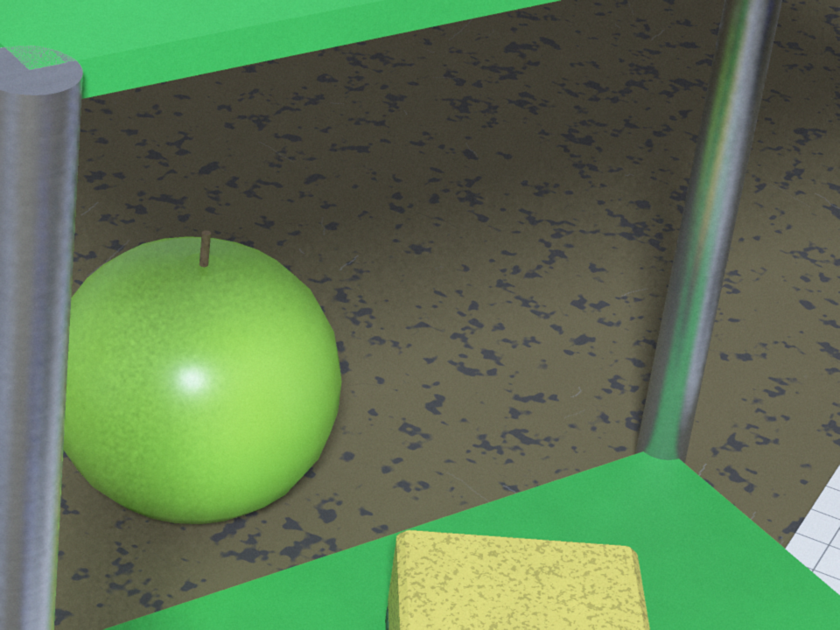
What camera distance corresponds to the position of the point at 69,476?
0.752 m

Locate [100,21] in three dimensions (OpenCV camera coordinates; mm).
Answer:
(-48, -44, 390)

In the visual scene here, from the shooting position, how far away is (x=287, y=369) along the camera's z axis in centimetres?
70.3

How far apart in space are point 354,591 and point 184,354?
81 mm

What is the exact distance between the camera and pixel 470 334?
84.0 centimetres

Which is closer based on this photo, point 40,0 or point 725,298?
point 40,0

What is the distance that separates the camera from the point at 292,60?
3.239 feet

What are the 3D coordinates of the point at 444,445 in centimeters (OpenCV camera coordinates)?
(0.8, 3.9, 78.6)

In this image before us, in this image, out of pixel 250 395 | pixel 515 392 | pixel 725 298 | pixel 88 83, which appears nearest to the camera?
pixel 88 83

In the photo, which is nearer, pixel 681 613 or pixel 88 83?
pixel 88 83

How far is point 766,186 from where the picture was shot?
94.7 cm

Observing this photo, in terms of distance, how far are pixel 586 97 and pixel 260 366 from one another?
12.78 inches

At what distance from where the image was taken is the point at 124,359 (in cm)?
69.5

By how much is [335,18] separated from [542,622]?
288 millimetres

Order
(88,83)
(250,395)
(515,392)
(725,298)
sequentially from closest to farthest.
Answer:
(88,83) → (250,395) → (515,392) → (725,298)

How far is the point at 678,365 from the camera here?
2.500 feet

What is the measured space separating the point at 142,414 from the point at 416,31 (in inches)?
14.21

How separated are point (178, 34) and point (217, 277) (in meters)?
0.322

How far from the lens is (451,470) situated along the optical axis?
2.547ft

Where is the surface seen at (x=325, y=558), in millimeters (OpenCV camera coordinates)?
(-26, 67, 721)

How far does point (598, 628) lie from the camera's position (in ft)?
2.165

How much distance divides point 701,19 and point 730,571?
1.235ft

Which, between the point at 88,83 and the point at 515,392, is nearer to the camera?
the point at 88,83
